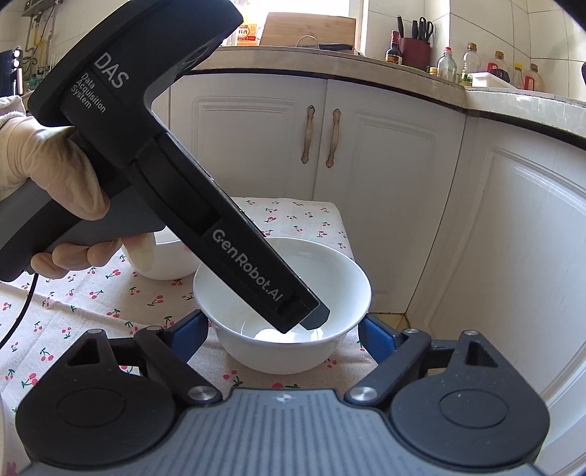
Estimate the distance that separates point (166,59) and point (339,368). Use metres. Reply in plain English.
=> A string stretched from point (166,59) to point (339,368) would measure 0.190 metres.
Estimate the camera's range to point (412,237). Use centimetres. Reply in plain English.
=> Seen from the camera, point (412,237) lies at a depth of 71.6 centimetres.
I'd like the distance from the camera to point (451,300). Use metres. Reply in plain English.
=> From where the picture was taken, point (451,300) is about 0.607 metres away.
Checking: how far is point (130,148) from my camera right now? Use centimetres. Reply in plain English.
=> From the viewpoint of this photo, point (130,148) is 7.0 centimetres away.
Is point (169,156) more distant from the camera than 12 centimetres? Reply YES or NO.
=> NO
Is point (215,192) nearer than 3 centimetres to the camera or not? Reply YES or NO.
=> NO
